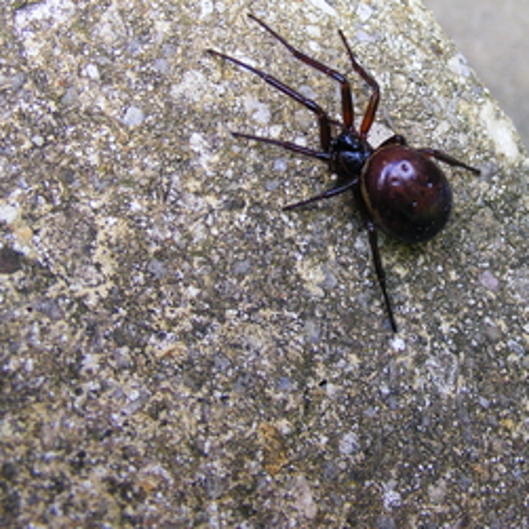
Could you estimate how far the false widow spider at column 365, row 167 is from the camera? Answer in a sentence. By my estimate, the false widow spider at column 365, row 167 is 2.7 inches from the camera.
